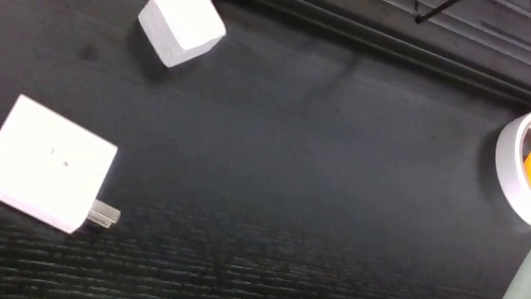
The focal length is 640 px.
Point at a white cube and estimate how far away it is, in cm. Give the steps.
Pixel: (180, 22)
Opposite edges: (148, 41), (213, 5)
Size in pixels = sqrt((213 - 148)^2 + (41 - 5)^2) = 74 px
Physical size: about 4.5 cm
Distance from the camera = focal length * physical size / size in pixels = 640 * 4.5 / 74 = 38.9 cm
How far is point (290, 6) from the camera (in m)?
0.45
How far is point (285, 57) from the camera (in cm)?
44.2
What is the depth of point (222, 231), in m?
0.39
